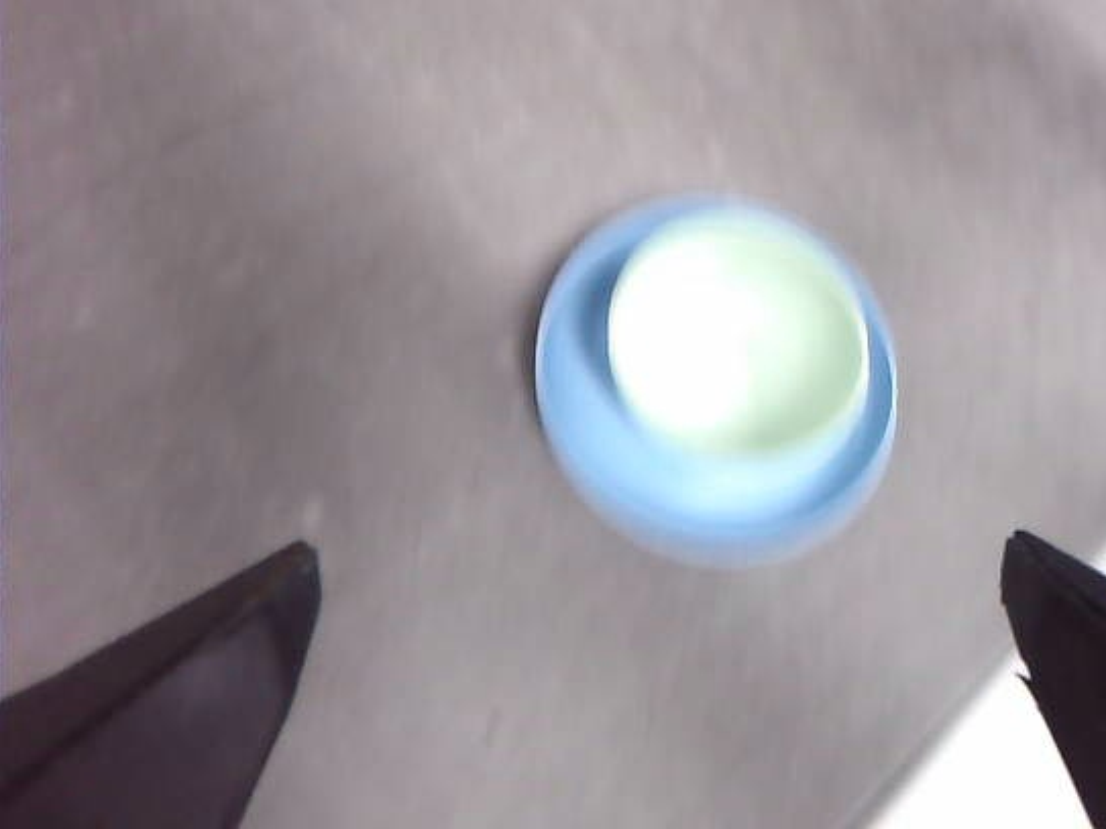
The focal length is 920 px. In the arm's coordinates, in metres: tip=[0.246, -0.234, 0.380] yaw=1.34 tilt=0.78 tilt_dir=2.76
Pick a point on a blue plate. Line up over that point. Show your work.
Blue plate: at (675, 502)
Where the gripper would land: (561, 696)
Gap right in the picture: about 0.055 m
Gap up in the picture: about 0.094 m
Picture right, in the arm's axes = (cos(yaw), sin(yaw)) = (cos(1.34), sin(1.34)) = (0.229, 0.973)
Picture up, in the arm's axes = (-sin(yaw), cos(yaw)) = (-0.973, 0.229)
Move = gap right * picture right + gap up * picture up = 0.055 * (0.229, 0.973) + 0.094 * (-0.973, 0.229) = (-0.079, 0.075) m
Target = tip + move = (0.246, -0.234) + (-0.079, 0.075) = (0.167, -0.159) m
Length of the move = sqrt((-0.079)^2 + 0.075^2) = 0.109 m
Lined up already (within 0.02 m)? 0.109 >= 0.02, so no
